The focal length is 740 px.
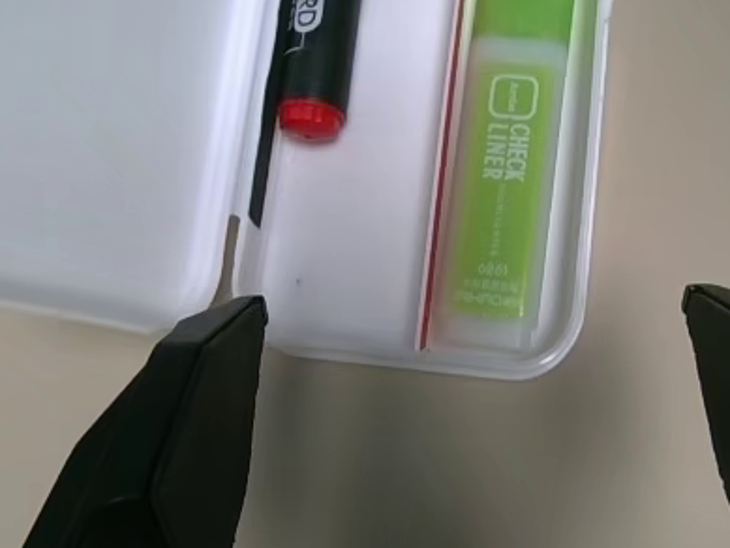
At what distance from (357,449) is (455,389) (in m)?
0.028

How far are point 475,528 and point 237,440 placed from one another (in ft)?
0.287

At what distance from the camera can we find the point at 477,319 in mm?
173

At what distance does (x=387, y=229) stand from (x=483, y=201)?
0.028 m

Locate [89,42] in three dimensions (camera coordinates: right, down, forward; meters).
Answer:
(-0.057, -0.048, 0.158)

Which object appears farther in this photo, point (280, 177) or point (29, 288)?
point (280, 177)

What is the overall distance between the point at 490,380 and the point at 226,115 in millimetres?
93

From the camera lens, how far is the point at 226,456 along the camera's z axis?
0.339ft

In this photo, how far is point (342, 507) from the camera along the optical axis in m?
0.181

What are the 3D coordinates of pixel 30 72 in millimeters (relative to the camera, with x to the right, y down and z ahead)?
(-64, -39, 148)

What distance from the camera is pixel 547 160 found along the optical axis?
17.9cm

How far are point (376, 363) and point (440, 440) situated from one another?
25 millimetres

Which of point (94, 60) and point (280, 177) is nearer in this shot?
point (94, 60)

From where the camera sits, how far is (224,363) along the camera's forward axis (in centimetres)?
10.5

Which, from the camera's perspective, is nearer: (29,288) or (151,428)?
(151,428)

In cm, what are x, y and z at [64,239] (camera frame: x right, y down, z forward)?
(-6.1, -0.7, 15.6)

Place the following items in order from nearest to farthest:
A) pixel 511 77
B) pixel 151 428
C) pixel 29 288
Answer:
pixel 151 428
pixel 29 288
pixel 511 77

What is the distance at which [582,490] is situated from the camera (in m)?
0.172

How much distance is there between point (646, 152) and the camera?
188mm

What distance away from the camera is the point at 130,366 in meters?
0.197

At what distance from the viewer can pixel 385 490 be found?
18.0cm

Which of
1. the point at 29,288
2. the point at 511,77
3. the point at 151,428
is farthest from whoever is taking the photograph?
the point at 511,77

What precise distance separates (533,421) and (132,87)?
0.120m
